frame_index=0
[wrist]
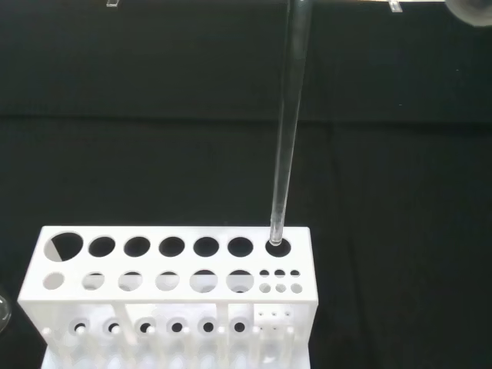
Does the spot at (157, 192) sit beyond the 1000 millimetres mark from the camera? Nope
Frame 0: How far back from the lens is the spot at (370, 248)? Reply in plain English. From the lens, the spot at (370, 248) is about 510 millimetres away.
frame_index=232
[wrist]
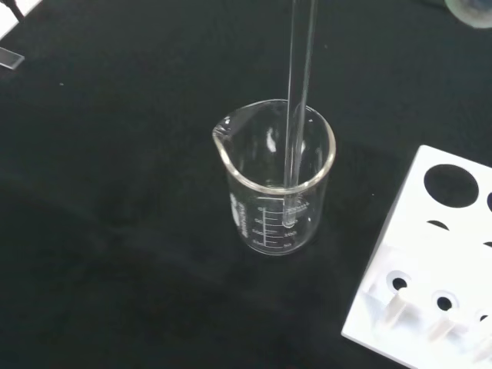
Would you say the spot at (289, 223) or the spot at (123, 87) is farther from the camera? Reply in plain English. Out of the spot at (289, 223) and the spot at (123, 87), the one further from the camera is the spot at (123, 87).
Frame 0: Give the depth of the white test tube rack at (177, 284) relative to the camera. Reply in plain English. Seen from the camera, the white test tube rack at (177, 284) lies at a depth of 382 millimetres.
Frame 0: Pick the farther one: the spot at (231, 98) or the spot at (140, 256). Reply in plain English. Between the spot at (231, 98) and the spot at (140, 256), the greater distance from the camera belongs to the spot at (231, 98).
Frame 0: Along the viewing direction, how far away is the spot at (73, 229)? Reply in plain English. From the lens, the spot at (73, 229) is about 404 millimetres away.
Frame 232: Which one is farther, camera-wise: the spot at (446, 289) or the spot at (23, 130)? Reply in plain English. Between the spot at (23, 130) and the spot at (446, 289), the one that lies farther from the camera is the spot at (23, 130).
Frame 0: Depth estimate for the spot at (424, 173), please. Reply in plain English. The z-distance from the camera to the spot at (424, 173) is 588 millimetres.
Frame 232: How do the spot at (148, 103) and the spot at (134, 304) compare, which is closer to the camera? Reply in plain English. Out of the spot at (148, 103) and the spot at (134, 304), closest to the camera is the spot at (134, 304).
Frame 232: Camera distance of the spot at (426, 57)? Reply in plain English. Relative to the camera, the spot at (426, 57) sits at a depth of 446 millimetres.
